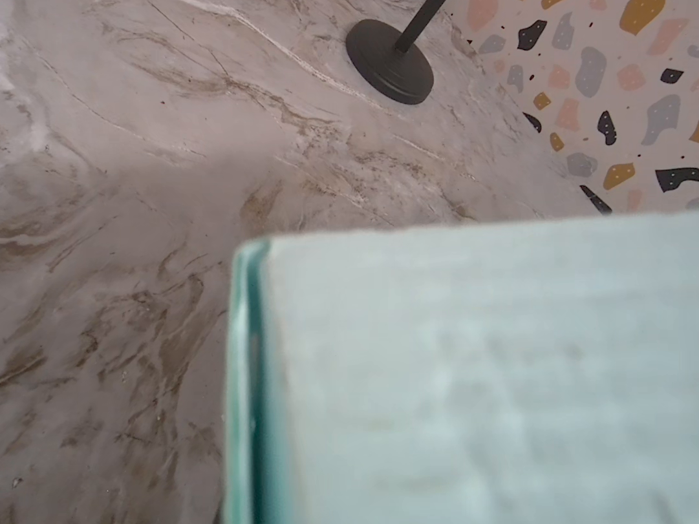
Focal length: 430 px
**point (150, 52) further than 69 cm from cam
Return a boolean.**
False

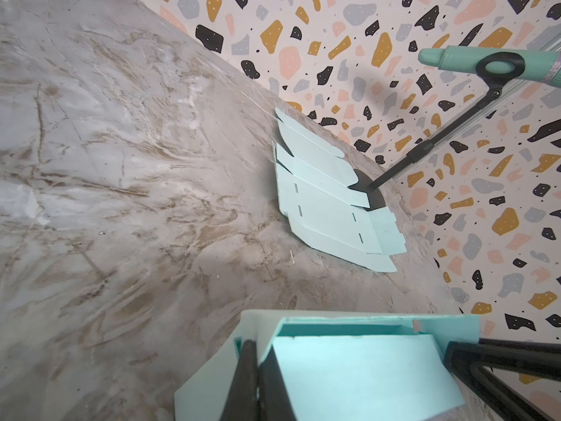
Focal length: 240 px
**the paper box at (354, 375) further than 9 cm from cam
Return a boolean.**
True

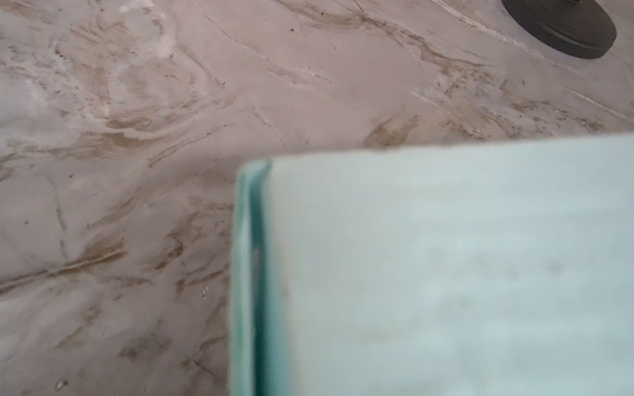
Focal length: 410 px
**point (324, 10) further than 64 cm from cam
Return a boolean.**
False

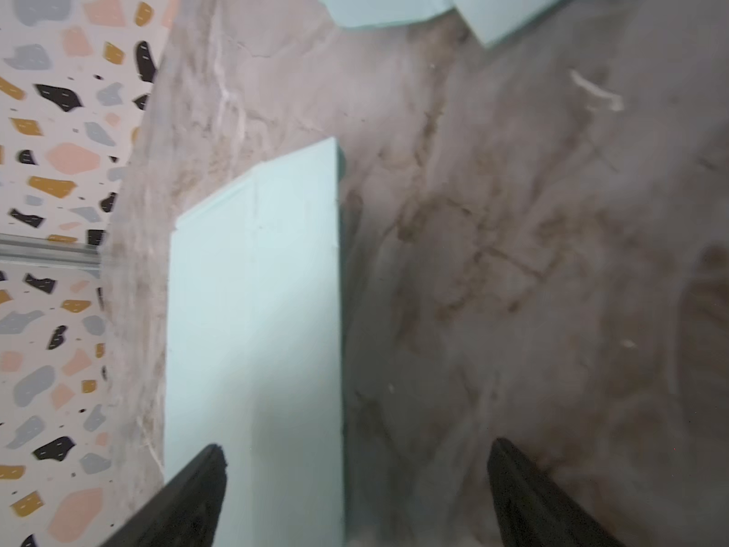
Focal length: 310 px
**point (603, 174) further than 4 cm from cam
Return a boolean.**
True

